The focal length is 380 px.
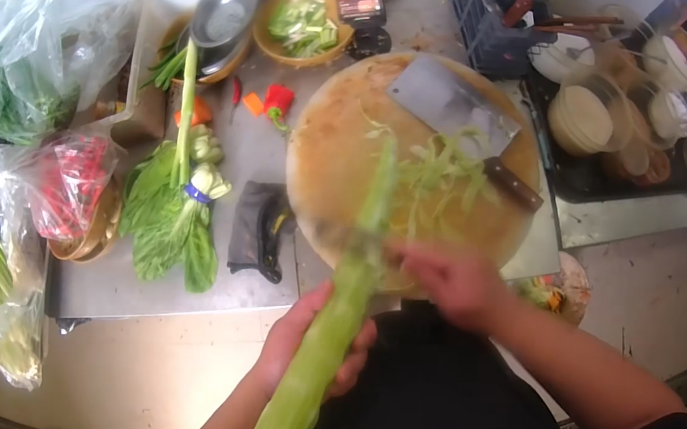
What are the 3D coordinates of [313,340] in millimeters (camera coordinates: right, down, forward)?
(-24, 103, 296)

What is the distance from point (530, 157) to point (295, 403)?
0.55 meters

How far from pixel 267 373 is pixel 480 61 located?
61.3 cm

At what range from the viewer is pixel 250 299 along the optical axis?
60.2cm

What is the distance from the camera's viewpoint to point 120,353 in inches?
53.35

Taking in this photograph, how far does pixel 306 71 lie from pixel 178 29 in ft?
0.91

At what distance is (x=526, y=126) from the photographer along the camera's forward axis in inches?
24.04

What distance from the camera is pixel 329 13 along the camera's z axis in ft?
2.12

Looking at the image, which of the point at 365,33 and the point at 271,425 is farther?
the point at 365,33

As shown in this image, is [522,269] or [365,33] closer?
[522,269]

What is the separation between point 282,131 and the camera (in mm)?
637

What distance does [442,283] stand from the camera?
1.169ft

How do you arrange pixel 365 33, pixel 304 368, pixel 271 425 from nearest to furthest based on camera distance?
pixel 271 425
pixel 304 368
pixel 365 33

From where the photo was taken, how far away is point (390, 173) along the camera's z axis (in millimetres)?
445

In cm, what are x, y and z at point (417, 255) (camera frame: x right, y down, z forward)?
(7.3, 4.0, 36.7)

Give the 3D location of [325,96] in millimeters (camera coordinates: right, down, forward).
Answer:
(-30, -206, 632)

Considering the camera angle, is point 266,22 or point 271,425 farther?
point 266,22

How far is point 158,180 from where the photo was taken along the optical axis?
574 mm

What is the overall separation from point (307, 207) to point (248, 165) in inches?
5.40

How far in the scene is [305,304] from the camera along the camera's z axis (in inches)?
12.65

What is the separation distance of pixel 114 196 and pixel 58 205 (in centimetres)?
11.2

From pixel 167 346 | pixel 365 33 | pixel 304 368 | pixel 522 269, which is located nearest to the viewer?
pixel 304 368

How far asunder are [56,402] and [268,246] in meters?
1.67
